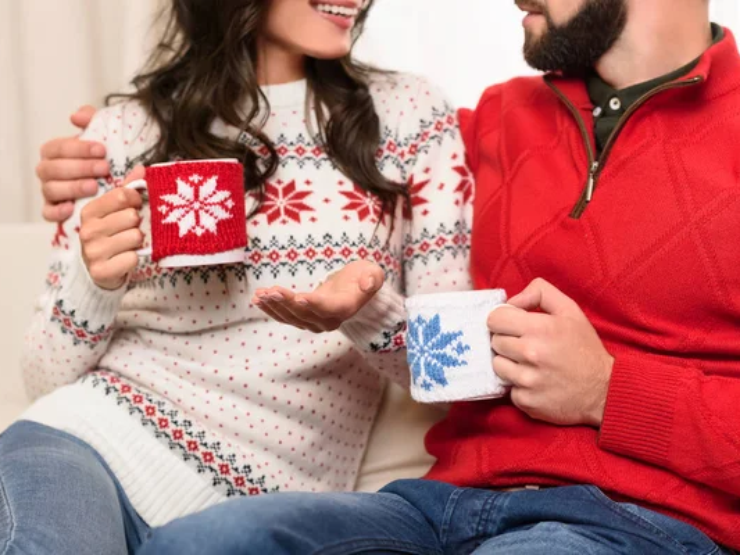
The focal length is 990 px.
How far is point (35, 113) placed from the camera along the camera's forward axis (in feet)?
7.15

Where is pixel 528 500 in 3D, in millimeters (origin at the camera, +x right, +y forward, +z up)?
(172, 1081, -242)

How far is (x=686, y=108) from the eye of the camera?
1202 millimetres

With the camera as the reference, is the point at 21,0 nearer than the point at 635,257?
No

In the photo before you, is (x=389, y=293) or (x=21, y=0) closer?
(x=389, y=293)

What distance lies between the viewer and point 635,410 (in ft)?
3.56

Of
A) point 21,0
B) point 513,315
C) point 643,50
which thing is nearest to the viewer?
point 513,315

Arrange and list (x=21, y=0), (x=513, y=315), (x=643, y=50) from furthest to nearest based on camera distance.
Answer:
(x=21, y=0) → (x=643, y=50) → (x=513, y=315)

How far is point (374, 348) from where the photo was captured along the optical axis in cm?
124

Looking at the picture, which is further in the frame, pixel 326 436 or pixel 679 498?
pixel 326 436

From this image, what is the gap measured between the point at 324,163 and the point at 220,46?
0.75 feet

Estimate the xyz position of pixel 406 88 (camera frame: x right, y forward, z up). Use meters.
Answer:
(0.05, 1.46, 0.28)

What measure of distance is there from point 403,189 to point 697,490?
0.55m

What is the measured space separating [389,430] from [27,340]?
54cm

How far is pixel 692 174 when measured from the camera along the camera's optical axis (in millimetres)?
1158

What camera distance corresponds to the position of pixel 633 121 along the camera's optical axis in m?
1.21

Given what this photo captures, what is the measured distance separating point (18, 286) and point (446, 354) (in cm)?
99

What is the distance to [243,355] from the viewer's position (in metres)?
1.32

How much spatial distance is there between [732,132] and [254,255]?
0.62 m

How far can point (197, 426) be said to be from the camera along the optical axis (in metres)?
1.28

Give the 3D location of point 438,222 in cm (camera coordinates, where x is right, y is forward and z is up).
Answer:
(9, 136, 8)

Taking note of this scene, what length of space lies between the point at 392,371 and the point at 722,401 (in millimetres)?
426

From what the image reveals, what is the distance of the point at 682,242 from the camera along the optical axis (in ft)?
3.74
